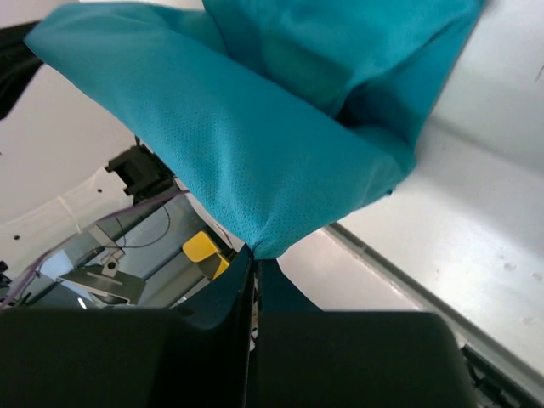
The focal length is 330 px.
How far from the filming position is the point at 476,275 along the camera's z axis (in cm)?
24.3

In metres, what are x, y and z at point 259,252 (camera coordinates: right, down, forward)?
(-0.005, 0.017, 0.129)

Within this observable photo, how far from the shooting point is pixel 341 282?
47.7 cm

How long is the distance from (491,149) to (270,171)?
117mm

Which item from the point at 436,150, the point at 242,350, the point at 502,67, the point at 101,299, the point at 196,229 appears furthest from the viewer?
the point at 196,229

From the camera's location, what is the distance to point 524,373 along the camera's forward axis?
0.277 metres

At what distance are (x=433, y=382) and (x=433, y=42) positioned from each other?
0.548 feet

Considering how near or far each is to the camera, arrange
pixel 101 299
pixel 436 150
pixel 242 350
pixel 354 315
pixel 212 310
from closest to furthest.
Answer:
1. pixel 354 315
2. pixel 212 310
3. pixel 242 350
4. pixel 436 150
5. pixel 101 299

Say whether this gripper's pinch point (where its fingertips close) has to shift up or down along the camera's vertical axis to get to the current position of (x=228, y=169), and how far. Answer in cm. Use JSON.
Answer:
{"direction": "up", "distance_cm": 3.3}

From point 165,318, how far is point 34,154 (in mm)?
891

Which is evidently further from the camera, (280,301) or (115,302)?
(115,302)

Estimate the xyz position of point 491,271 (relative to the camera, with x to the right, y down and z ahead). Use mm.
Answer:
(151, 43, 227)

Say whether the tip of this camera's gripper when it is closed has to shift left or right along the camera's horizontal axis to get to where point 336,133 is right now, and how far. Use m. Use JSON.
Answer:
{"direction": "right", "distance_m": 0.037}

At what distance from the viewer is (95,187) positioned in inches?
20.37

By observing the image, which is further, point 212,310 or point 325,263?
point 325,263

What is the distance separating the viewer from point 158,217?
4.572m

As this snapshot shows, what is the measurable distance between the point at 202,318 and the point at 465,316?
0.299 meters

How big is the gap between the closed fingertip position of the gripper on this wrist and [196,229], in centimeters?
479.8

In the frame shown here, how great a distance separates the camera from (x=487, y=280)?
23.5cm

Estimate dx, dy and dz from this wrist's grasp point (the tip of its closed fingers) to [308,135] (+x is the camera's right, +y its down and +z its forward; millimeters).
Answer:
(23, -51, 5)

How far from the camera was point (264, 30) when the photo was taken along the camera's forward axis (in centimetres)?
21.6

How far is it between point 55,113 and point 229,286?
0.826m

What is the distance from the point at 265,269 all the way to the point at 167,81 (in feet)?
0.367

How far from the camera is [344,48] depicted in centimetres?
18.4

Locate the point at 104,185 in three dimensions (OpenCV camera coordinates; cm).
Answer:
(-26.5, -3.7, 52.2)

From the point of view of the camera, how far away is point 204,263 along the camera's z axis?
460.5 cm

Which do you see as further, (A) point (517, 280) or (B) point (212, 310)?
(A) point (517, 280)
